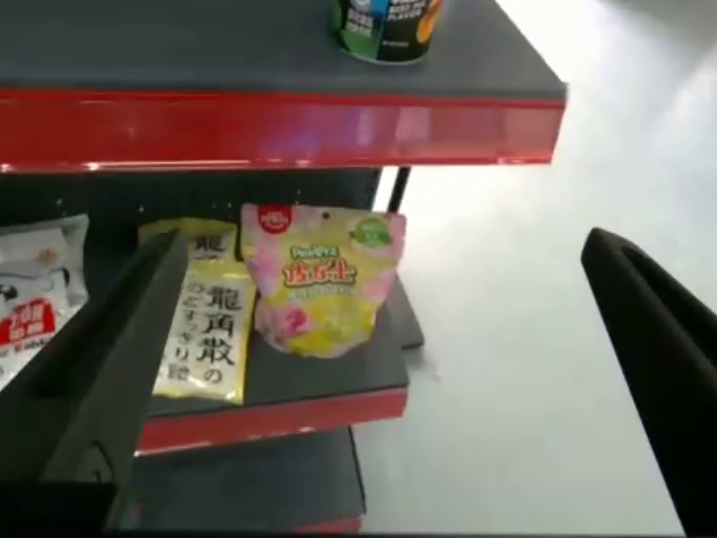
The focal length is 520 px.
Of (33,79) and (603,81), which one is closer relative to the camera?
(33,79)

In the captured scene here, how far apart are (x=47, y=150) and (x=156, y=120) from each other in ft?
0.178

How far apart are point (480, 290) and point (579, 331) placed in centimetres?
27.4

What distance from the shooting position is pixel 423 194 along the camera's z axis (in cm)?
159.3

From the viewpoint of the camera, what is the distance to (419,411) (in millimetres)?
1145

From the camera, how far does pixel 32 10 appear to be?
283 millimetres

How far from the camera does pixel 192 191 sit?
706mm

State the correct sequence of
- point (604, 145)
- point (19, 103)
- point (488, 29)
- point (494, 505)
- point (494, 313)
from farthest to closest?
point (604, 145) → point (494, 313) → point (494, 505) → point (488, 29) → point (19, 103)

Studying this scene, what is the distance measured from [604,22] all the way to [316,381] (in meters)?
2.663

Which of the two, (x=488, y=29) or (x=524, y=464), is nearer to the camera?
(x=488, y=29)

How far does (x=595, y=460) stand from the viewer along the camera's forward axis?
1148 mm

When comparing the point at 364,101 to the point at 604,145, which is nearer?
the point at 364,101

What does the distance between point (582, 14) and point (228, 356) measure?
269.2cm

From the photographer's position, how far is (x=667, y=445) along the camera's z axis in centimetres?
9.3

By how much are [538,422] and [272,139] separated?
109.1cm

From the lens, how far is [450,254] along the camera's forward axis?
1.469 meters

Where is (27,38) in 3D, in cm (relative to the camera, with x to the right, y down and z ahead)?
(-17.2, -12.0, 26.2)

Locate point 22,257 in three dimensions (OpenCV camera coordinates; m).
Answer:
(-0.397, -0.014, 0.599)

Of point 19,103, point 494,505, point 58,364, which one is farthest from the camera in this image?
point 494,505

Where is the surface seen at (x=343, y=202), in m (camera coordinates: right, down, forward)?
(-0.022, -0.101, 0.789)

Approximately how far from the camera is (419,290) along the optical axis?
136.6cm

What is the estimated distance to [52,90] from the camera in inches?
9.36

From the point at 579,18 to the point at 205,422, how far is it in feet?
8.865
